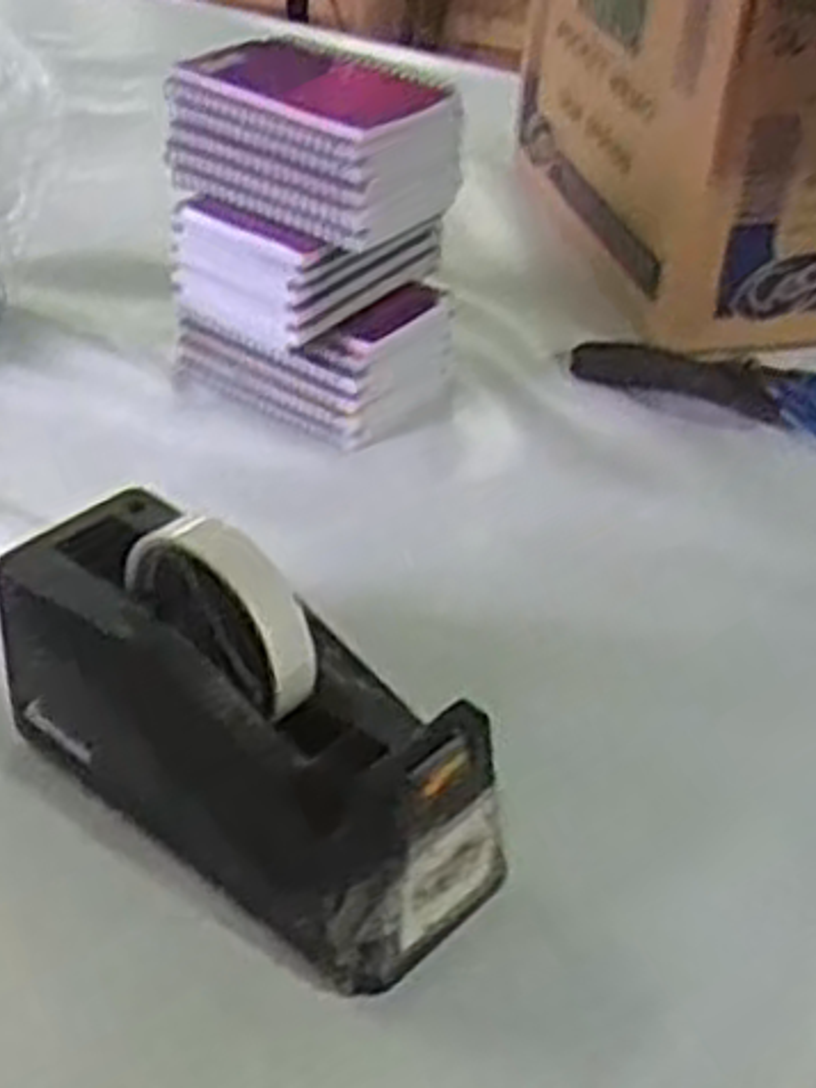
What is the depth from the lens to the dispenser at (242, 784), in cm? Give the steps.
Edges: (21, 541), (479, 910)
Real size parallel to the image plane ≈ 21.9 cm
Apparent size = √((479 − 21)² + (910 − 541)²) = 588 px
Focal length ≈ 1490 px
Distance = focal length × real size / apparent size = 1490 × 21.9 / 588 = 55.5 cm
